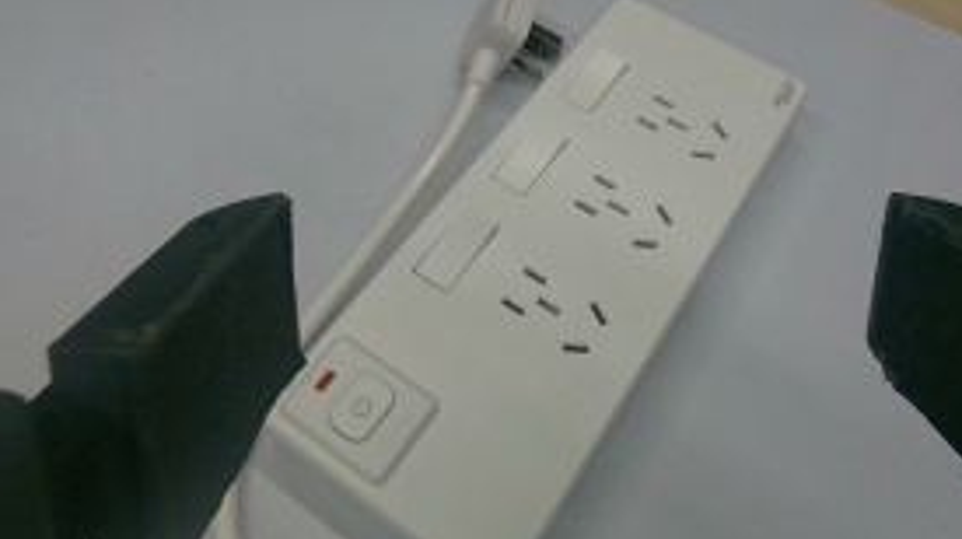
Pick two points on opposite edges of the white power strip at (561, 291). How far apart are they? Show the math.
Real size ≈ 8.2 cm
Edges: (432, 213), (651, 345)
Size in pixels = √((651 - 432)² + (345 - 213)²) = 256 px
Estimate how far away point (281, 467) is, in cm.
23.0
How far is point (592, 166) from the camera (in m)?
0.27
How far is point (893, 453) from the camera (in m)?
0.24
